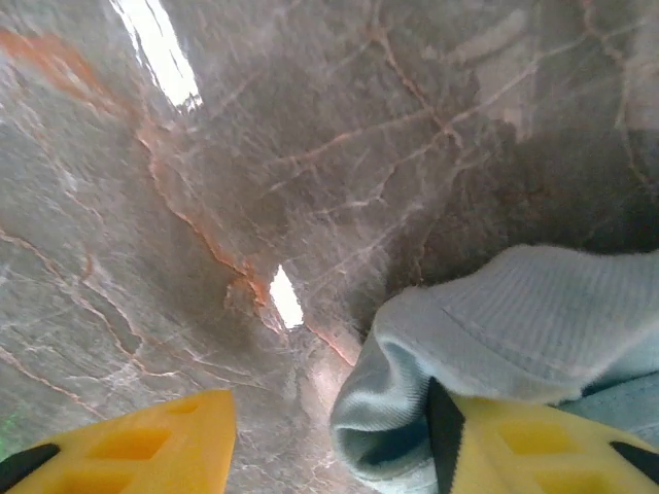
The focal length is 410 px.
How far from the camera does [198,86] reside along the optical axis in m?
0.061

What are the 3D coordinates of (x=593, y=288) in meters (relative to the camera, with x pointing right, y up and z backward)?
(0.049, -0.007, -0.074)

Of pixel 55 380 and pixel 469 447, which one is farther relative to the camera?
pixel 55 380

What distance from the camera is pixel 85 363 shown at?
0.104 meters

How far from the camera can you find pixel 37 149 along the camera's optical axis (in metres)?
0.069

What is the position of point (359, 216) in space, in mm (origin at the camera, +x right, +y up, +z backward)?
(6, 6, -74)

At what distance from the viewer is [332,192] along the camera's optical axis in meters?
0.071

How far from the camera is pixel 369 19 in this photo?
2.16 inches

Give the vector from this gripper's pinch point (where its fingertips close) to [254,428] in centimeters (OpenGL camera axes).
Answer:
(-2.2, -1.9, -2.6)

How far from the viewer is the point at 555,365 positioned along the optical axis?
7.3 centimetres

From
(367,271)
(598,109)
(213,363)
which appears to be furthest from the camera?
(213,363)

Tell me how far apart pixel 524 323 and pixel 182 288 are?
6.9 centimetres

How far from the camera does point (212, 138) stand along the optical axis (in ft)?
0.217

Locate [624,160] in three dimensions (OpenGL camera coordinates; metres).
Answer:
(0.049, 0.014, -0.065)

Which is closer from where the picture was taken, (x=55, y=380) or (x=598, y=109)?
(x=598, y=109)

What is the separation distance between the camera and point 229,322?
3.64 inches

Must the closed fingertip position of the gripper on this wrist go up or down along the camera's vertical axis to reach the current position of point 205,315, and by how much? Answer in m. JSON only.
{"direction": "up", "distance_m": 0.019}

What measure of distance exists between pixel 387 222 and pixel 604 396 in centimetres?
5.8

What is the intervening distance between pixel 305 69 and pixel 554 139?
4.1cm

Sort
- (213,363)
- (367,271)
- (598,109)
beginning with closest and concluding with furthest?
(598,109) → (367,271) → (213,363)

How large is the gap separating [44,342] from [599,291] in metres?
0.123

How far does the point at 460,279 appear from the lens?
8.0 centimetres

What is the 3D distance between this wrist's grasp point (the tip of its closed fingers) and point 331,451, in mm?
44

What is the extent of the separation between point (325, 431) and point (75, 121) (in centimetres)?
10.1

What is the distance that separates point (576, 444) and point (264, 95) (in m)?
0.072

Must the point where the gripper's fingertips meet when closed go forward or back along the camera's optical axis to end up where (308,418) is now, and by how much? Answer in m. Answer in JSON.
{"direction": "forward", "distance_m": 0.022}

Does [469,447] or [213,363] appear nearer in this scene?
[469,447]
